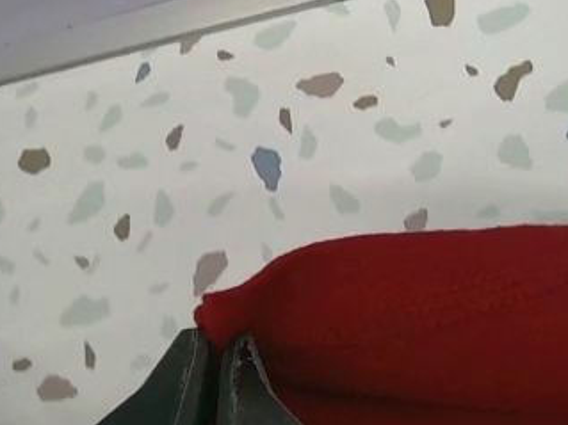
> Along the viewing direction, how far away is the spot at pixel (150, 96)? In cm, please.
33.6 cm
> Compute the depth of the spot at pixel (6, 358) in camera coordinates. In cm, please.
32.1 cm
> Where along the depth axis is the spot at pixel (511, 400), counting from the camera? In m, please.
0.163 m
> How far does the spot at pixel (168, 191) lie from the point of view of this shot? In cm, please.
32.0 cm
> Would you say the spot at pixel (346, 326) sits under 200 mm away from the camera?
Yes
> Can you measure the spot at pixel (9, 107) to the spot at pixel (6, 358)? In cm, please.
13.1 cm
